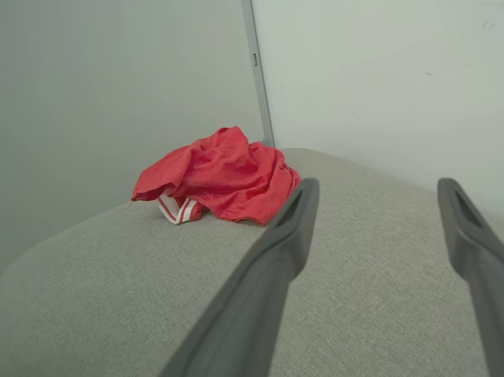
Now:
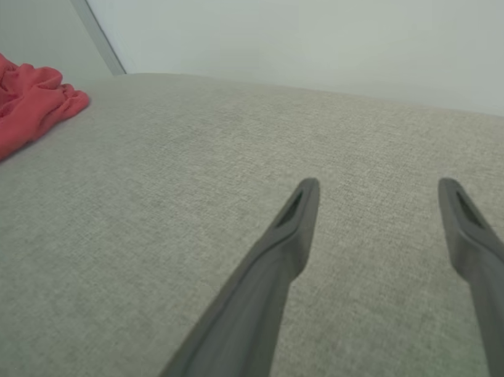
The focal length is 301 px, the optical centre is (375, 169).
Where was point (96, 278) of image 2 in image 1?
[392, 337]
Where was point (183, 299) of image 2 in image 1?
[453, 364]
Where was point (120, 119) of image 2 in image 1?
[334, 204]
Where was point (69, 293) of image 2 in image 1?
[379, 343]
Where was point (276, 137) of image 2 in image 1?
hidden
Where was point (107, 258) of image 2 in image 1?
[392, 324]
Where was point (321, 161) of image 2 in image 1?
hidden
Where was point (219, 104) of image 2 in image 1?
[402, 207]
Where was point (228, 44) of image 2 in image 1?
[372, 137]
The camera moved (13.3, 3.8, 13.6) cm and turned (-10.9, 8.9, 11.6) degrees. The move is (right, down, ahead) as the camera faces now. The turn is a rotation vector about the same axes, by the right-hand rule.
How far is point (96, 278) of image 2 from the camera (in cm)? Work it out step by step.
Match in image 1: (392, 337)
Lens distortion: too large to triangulate
Depth by eye ≈ 14.0 cm
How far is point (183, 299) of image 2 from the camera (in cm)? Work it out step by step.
Match in image 1: (453, 364)
Lens distortion: small
With the camera's turn undone = (453, 364) rotated by (10.9, -8.9, -11.6) degrees = (428, 274)
Parallax in x = 428 - 183 = 245 px
Pixels from centre = 428 - 375 = 53 px
Depth = (focal length × move right - pixels from centre × move ahead) / parallax = (301 × 13.3 - 53 × 13.6) / 245 = (4003.3 - 720.8) / 245 = 3282.5 / 245 = 13.4 cm
